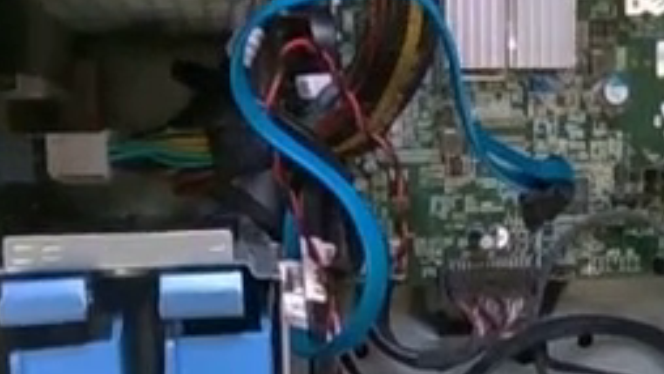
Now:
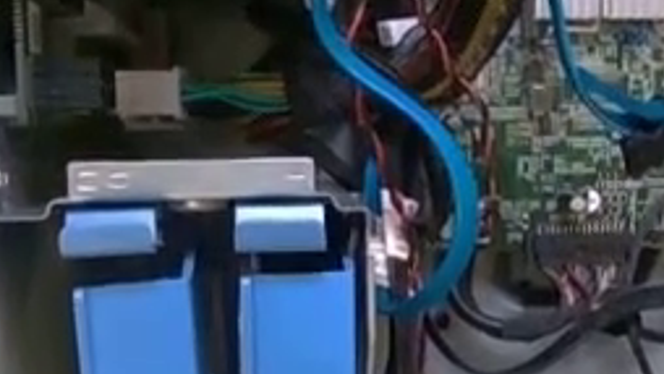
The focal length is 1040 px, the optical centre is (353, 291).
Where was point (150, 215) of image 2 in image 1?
[81, 284]
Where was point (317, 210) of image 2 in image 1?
[235, 278]
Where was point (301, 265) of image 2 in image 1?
[222, 327]
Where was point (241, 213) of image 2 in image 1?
[166, 282]
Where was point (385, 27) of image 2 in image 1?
[303, 82]
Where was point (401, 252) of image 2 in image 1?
[319, 295]
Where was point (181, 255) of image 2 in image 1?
[110, 317]
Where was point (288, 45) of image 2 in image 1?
[210, 101]
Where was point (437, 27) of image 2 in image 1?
[350, 88]
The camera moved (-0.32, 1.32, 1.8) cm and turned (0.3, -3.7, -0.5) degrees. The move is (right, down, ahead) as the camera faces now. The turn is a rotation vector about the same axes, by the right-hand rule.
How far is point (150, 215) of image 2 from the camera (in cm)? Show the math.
In image 1: (81, 284)
Lens distortion: small
With the camera's turn undone = (81, 284) rotated by (-0.3, 3.7, 0.5) degrees = (152, 287)
Parallax in y = 287 - 215 = 72 px
Pixels from centre = 287 - 291 = -4 px
Depth = (focal length * move down - pixels from centre * move ahead) / parallax = (1040 * 1.32 - (-4) * 1.8) / 72 = (1372.8 - (-7.2)) / 72 = 1380 / 72 = 19.2 cm
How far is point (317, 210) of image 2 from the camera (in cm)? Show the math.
In image 1: (235, 278)
Lens distortion: small
With the camera's turn undone = (235, 278) rotated by (-0.3, 3.7, 0.5) degrees = (303, 283)
Parallax in y = 283 - 210 = 73 px
Pixels from centre = 283 - 291 = -8 px
Depth = (focal length * move down - pixels from centre * move ahead) / parallax = (1040 * 1.32 - (-8) * 1.8) / 73 = (1372.8 - (-14.4)) / 73 = 1387.2 / 73 = 19.0 cm
